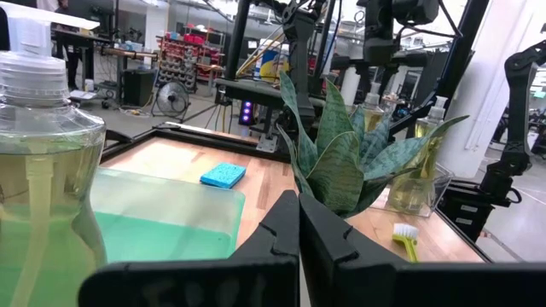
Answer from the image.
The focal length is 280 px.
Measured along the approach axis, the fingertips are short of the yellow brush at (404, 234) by 29 cm.
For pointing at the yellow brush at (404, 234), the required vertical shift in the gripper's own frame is down.
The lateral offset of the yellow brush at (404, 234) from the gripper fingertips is 21 cm to the right.
